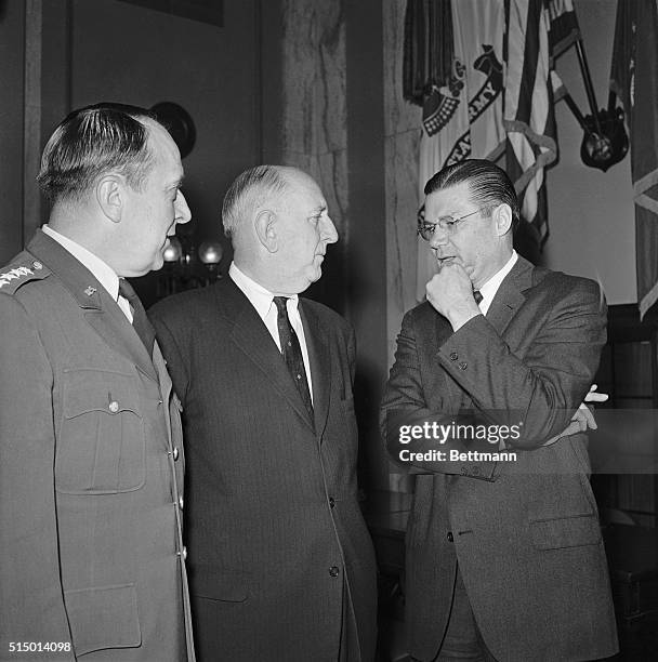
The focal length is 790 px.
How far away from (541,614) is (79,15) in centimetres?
470

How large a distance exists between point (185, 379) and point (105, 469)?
60 cm

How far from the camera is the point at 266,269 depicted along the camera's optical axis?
2.08m

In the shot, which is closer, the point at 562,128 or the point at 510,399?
the point at 510,399

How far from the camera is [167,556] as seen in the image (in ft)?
4.70

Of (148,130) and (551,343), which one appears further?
(551,343)

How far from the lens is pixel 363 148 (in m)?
5.59

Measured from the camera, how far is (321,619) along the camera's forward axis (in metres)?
1.89

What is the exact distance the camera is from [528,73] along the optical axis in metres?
4.58

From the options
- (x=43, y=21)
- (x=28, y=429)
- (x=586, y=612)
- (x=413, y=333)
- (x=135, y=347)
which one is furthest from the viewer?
(x=43, y=21)

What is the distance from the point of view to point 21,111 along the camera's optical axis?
4738mm

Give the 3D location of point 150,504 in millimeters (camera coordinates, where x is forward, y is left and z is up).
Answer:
(1419, 319, -311)

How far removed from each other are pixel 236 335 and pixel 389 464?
355 cm

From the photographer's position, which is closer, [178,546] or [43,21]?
[178,546]

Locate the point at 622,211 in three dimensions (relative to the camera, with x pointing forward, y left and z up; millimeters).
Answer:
(4410, -1638, 666)

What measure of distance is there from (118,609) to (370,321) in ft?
14.0

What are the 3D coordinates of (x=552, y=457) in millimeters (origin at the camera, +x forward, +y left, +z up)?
(1887, -533, -301)

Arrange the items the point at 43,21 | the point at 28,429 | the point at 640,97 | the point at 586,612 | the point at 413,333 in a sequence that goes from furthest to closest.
the point at 43,21
the point at 640,97
the point at 413,333
the point at 586,612
the point at 28,429

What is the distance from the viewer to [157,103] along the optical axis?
5.40 m

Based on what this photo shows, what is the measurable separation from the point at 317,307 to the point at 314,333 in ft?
0.52

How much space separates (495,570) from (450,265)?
2.52ft

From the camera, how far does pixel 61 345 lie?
1.34 meters

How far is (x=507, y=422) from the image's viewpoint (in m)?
1.83
